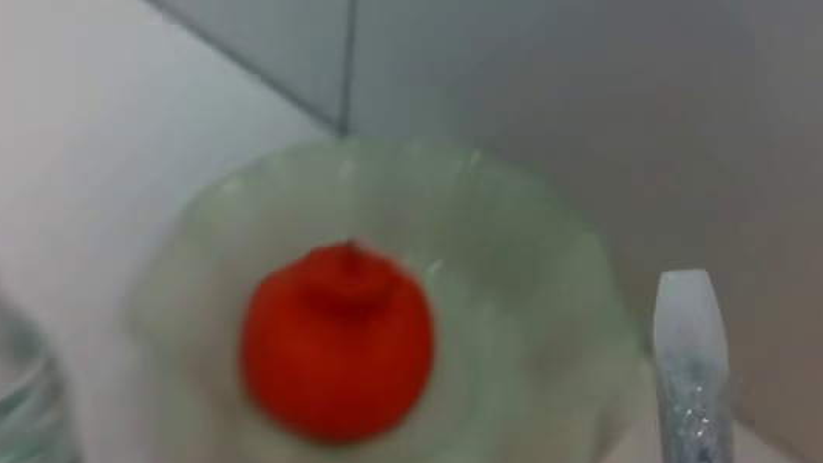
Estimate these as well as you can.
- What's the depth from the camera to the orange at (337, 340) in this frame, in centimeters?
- ~39.3 centimeters
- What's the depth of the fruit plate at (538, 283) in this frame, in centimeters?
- ~45.8 centimeters
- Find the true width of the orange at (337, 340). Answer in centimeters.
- ~8.5 centimeters
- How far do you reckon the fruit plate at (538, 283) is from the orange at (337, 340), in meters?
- ~0.111 meters
